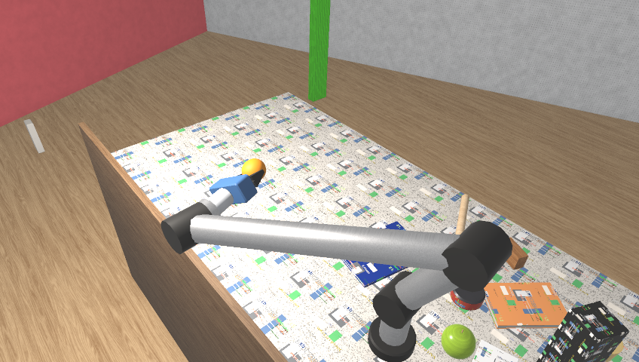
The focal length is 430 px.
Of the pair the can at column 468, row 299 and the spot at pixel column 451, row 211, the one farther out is the spot at pixel column 451, row 211.
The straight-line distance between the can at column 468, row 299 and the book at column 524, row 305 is 0.15 meters.
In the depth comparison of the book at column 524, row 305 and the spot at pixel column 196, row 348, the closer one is the book at column 524, row 305.
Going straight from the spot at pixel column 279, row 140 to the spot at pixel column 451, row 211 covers 0.73 meters.
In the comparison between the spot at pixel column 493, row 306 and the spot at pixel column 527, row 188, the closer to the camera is the spot at pixel column 493, row 306.
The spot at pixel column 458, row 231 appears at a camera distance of 1.32 meters.
